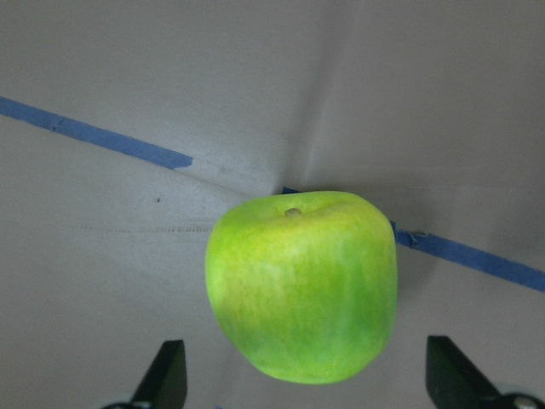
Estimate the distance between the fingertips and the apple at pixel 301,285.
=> 3.6 cm
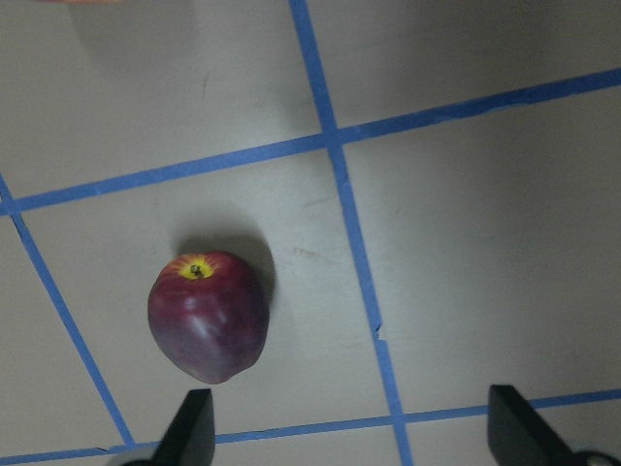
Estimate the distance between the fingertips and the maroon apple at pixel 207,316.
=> 13.7 cm
